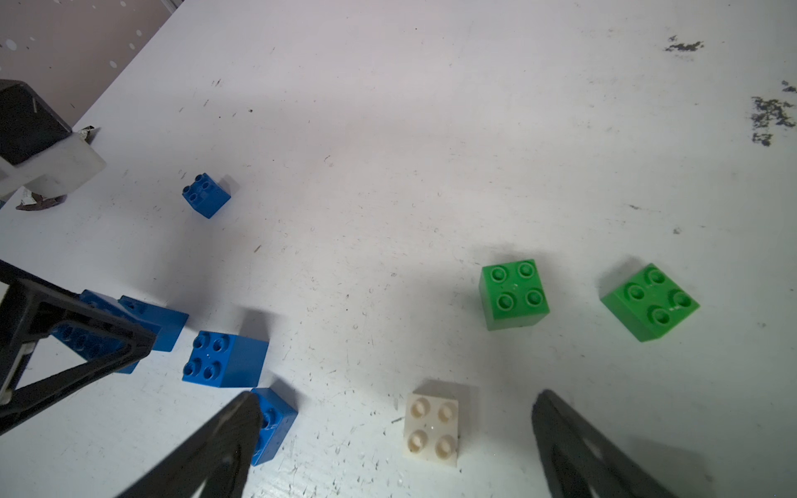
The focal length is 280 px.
Suppose someone insists the single blue cube @ 206,195 is not closer to the camera than the white cube @ 433,427. Are they wrong or right?
Options: wrong | right
right
With a horizontal ruler's zero at the left edge of the photo, which has the smaller reading, the single blue cube @ 206,195 or the white cube @ 433,427?
Options: the white cube | the single blue cube
the single blue cube
Flicking between left and right images of a stereo camera here, which would appear to jump more: the single blue cube @ 206,195 or the white cube @ 433,427?
Options: the white cube | the single blue cube
the white cube
In a mirrored copy of the camera image, which side of the white cube @ 433,427 would the single blue cube @ 206,195 appear on: right or left?
Options: left | right
right
